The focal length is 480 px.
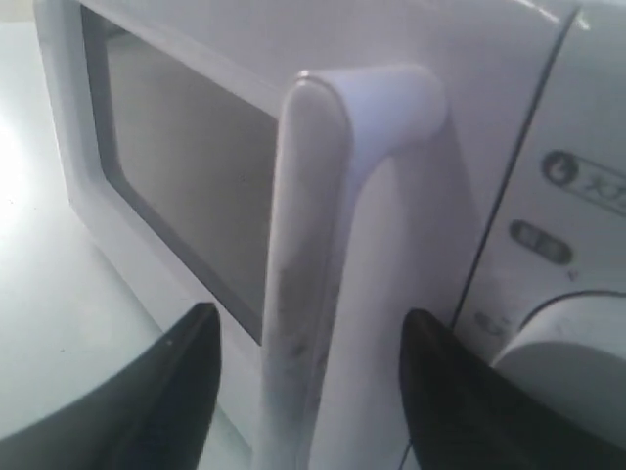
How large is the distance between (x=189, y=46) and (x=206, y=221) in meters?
0.096

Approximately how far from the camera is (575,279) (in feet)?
0.304

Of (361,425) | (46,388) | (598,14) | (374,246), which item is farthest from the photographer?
(46,388)

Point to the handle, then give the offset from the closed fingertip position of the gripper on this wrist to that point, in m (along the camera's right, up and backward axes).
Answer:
[313,196], offset (0.001, 0.036, 0.015)

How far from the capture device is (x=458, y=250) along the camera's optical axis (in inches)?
4.38

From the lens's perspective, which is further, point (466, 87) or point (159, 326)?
point (159, 326)

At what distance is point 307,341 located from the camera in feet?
0.421

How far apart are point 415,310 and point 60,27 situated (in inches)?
12.34

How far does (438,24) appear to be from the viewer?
0.344 feet

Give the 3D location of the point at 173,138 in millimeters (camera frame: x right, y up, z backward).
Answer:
(-75, 41, -263)

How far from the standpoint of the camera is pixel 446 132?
10.7cm

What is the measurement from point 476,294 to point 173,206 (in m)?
0.220

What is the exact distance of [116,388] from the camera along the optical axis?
0.077 metres

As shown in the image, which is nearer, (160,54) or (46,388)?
(160,54)

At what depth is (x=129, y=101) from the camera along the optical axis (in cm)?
30.4

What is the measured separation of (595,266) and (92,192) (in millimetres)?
367

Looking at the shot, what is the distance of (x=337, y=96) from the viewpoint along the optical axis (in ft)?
0.305

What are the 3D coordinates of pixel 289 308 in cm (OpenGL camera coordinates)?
(-0.6, -2.4, -12.4)
